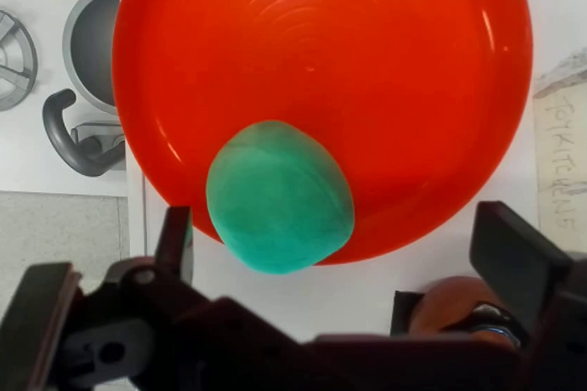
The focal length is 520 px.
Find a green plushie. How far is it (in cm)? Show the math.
Pixel: (280, 199)
Edge pixels: (240, 130), (314, 264)
Span in the image = √((314 - 240)² + (264 - 130)²) = 153 px
Actual span ≈ 6.3 cm
Distance = focal length · actual span / span in the image = 520 · 6.3 / 153 = 21.4 cm
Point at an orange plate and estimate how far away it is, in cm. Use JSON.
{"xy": [376, 76], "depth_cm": 24.0}
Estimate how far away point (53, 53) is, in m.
0.65
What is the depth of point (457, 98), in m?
0.23
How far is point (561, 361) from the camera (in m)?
0.08
